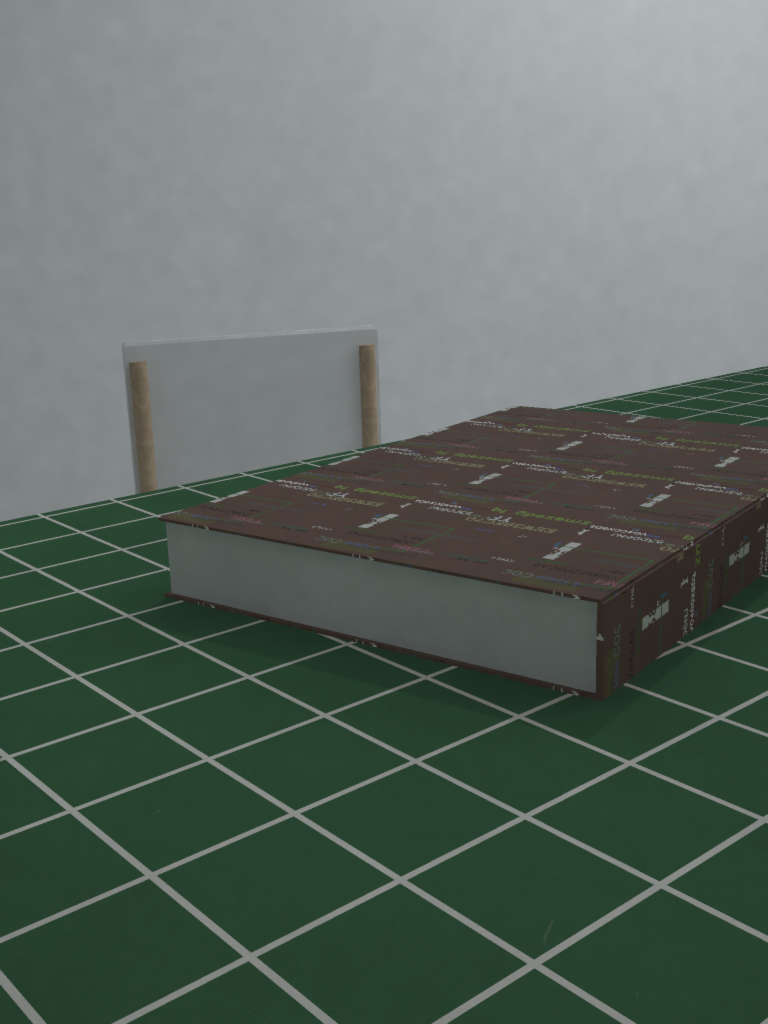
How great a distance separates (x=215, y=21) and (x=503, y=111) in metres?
0.670

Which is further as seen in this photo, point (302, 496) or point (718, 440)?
point (718, 440)

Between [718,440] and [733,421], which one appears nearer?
[718,440]

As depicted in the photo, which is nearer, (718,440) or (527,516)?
(527,516)

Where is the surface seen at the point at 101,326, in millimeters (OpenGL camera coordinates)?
(-595, 391, -2466)

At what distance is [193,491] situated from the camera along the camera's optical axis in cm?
56.5

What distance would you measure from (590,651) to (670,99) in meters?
2.726

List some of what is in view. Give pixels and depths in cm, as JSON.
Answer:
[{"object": "book", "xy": [498, 543], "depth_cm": 36.3}]

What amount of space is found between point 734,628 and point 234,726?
16.1 centimetres

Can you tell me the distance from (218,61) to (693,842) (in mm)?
2425

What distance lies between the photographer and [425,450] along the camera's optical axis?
1.641 feet

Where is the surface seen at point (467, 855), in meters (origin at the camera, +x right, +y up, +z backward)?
(0.018, -0.072, -0.245)

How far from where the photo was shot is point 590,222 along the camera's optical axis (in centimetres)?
277.8

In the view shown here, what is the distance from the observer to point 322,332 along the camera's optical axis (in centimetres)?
193.1

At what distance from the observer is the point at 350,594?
0.365 metres

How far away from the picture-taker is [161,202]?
2447mm

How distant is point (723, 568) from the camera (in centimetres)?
38.3

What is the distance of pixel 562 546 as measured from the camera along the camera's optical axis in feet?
1.175
